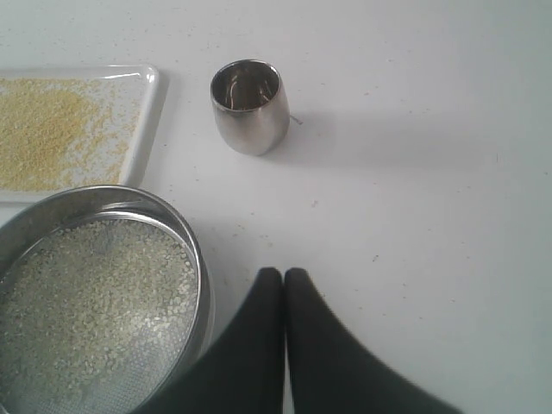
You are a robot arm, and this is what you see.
Operator: Is pixel column 441, row 57 less than 30cm away from where the picture was taken?
Robot: No.
Operator: Is pixel column 26, row 392 less than 60cm away from where the picture was taken?
Robot: Yes.
Operator: Is pixel column 291, row 109 less than 80cm away from where the picture was taken?
Robot: Yes.
Operator: Is pixel column 52, row 177 less than 92cm away from where the picture was taken?
Robot: Yes.
Operator: Is pixel column 260, row 197 less than 30cm away from where the picture was taken?
Robot: No.
Operator: Is pixel column 300, row 254 less than 90cm away from where the picture was taken?
Robot: Yes.
Operator: What distance is pixel column 368, row 165 from the camera at, in centimetres? Use a full sentence.
Robot: The z-distance from the camera to pixel column 368, row 165 is 43.2cm.
